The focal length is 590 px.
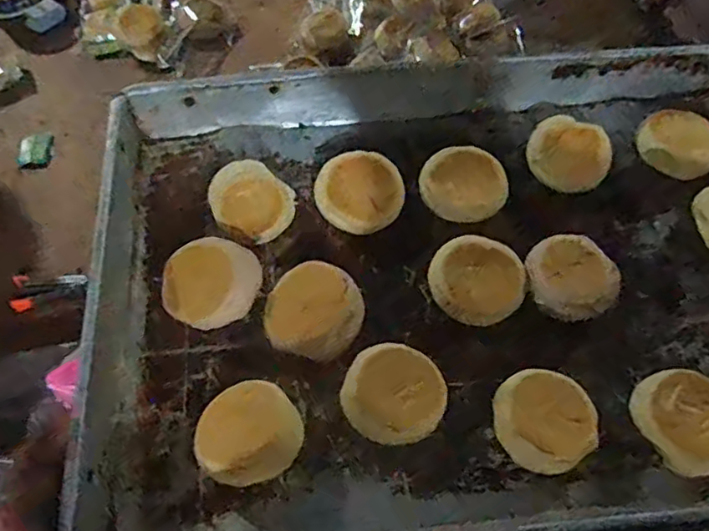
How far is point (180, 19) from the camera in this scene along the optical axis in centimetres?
100.2

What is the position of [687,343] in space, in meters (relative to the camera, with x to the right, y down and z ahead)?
(0.276, 0.065, 0.492)

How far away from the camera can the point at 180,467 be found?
1.404 ft

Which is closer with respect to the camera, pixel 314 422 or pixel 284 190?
pixel 314 422

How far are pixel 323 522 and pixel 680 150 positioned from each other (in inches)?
18.27

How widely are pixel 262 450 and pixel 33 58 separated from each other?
2.912 feet

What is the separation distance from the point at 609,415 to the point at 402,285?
0.19m

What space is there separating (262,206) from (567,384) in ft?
0.95

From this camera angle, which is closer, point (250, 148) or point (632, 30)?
point (250, 148)

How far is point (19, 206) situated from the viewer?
0.85 meters

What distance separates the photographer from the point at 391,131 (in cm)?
59.9

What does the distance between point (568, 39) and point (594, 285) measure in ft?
2.69

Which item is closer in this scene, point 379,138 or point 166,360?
point 166,360

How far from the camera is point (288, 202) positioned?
53.4 cm

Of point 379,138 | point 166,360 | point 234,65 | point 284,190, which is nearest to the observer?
point 166,360

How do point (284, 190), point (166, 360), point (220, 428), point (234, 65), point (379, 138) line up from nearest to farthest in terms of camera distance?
point (220, 428) → point (166, 360) → point (284, 190) → point (379, 138) → point (234, 65)

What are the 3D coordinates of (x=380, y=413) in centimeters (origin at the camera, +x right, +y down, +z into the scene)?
(1.9, 10.9, 43.6)

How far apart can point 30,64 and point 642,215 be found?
96.0cm

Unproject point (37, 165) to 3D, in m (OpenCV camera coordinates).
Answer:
(-0.474, -0.149, 0.887)

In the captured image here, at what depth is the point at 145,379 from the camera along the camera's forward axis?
0.46 metres

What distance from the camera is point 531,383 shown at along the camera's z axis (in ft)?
1.45

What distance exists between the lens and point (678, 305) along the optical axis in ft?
1.66

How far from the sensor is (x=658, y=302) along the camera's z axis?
0.51 metres
